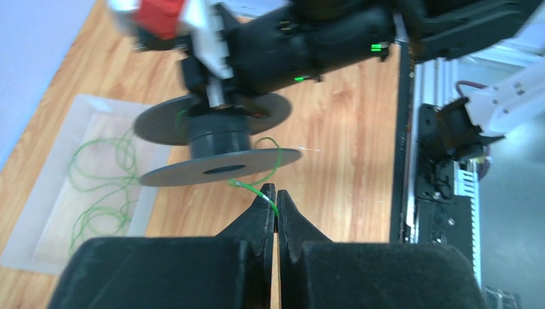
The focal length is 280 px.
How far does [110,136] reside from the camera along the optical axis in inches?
20.88

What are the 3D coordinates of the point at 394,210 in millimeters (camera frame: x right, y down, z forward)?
(223, 102, 501)

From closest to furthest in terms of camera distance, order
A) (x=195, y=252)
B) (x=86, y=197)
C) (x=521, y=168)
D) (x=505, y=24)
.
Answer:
1. (x=195, y=252)
2. (x=505, y=24)
3. (x=86, y=197)
4. (x=521, y=168)

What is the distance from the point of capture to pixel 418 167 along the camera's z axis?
516 mm

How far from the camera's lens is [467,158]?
1.414 feet

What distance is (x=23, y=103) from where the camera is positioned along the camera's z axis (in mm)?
532

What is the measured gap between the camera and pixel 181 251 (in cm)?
3.4

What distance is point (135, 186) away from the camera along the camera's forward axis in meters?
0.50

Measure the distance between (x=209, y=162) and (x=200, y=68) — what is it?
12.3cm

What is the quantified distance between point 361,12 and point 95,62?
0.61 metres

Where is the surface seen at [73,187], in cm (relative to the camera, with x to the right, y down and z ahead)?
(-35.4, 5.8, 49.6)

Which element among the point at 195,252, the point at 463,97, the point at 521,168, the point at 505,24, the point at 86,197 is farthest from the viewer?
the point at 521,168

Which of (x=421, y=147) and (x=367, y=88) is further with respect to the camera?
(x=367, y=88)

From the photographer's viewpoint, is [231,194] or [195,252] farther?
[231,194]

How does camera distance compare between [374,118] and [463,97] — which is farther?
[374,118]

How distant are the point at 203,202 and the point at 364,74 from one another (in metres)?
0.42

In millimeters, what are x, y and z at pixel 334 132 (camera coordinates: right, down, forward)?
(121, -44, 547)

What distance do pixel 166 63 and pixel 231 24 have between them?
442mm

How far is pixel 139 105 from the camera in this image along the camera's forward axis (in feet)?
1.63

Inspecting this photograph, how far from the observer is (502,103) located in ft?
1.14

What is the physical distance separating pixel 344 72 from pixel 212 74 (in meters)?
0.47

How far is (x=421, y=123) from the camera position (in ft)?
1.80

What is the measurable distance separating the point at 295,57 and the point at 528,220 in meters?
0.57
